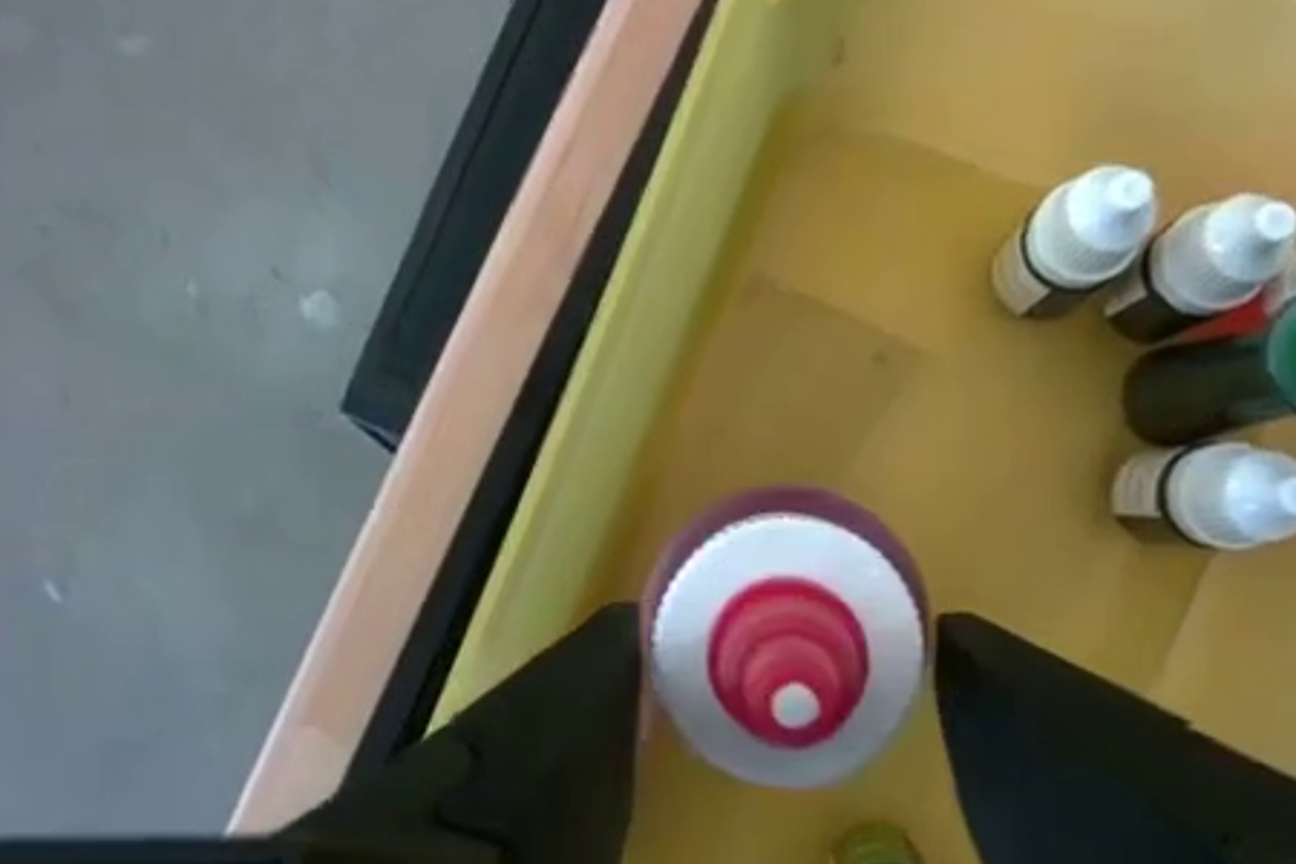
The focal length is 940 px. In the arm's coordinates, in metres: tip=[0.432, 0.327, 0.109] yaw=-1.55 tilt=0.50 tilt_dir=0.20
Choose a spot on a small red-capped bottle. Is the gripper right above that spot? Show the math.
Small red-capped bottle: pixel (781, 643)
Going straight down, the gripper lands at: (791, 647)
Offset right in the image ≈ 0.000 m
Offset up in the image ≈ 0.001 m
Image right, in the arm's axes = (cos(yaw), sin(yaw)) = (cos(-1.55), sin(-1.55)) = (0.021, -1.000)
Image up, in the arm's axes = (-sin(yaw), cos(yaw)) = (1.000, 0.021)
Move = offset right * image right + offset up * image up = 0.000 * (0.021, -1.000) + 0.001 * (1.000, 0.021) = (0.001, 0.000) m
Goal = tip + move = (0.432, 0.327) + (0.001, 0.000) = (0.433, 0.327) m
Length of the move = sqrt(0.001^2 + 0.000^2) = 0.001 m
Lined up (within 0.02 m)? 0.001 < 0.02, so yes
